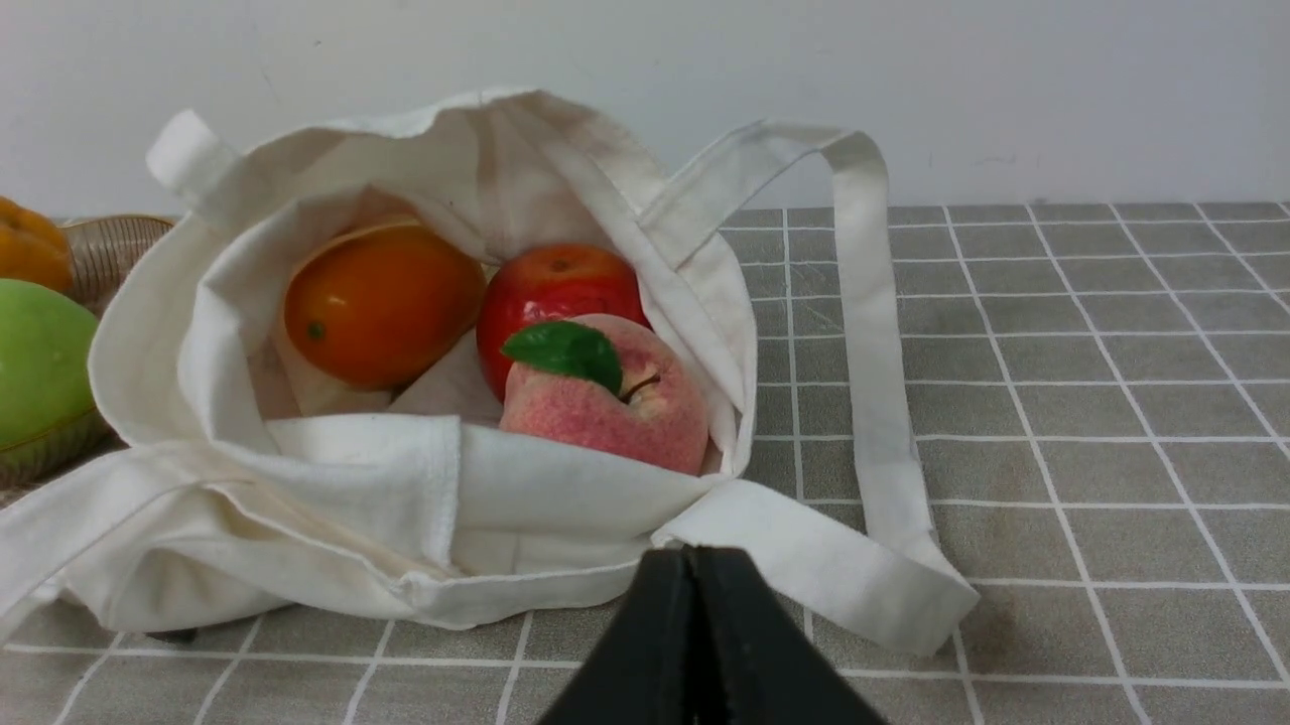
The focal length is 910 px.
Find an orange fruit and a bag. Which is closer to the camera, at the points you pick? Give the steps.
Orange fruit: at (382, 303), depth ≈ 32.7 cm
Bag: at (403, 493), depth ≈ 24.7 cm
Comparison: 24.7 < 32.7
Answer: bag
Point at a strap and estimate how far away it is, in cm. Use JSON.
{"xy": [806, 564], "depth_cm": 23.8}
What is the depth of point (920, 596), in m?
0.237
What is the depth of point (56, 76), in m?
0.548
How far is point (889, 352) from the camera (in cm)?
38.5
